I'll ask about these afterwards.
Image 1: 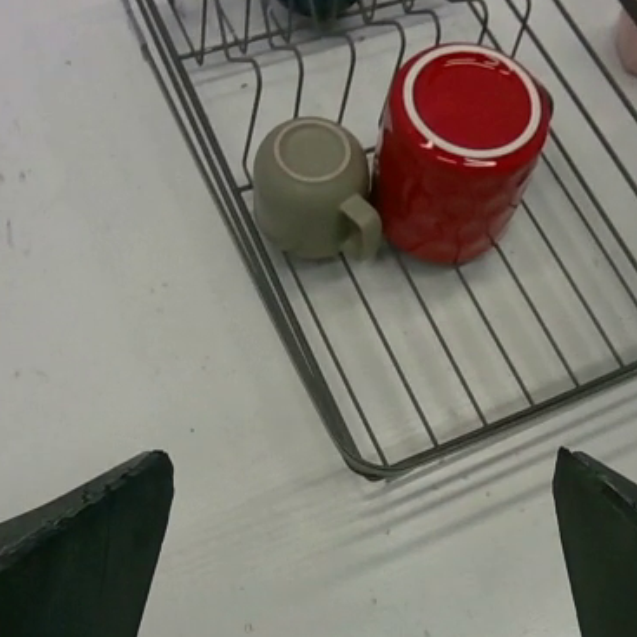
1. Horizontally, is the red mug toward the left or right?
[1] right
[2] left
[1]
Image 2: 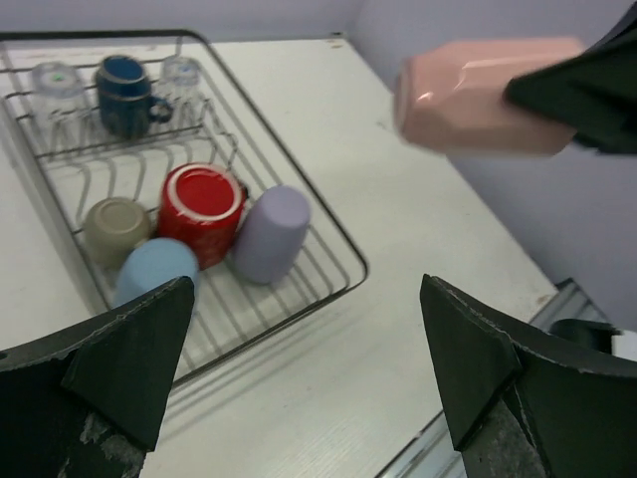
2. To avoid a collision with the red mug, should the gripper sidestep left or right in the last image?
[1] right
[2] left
[1]
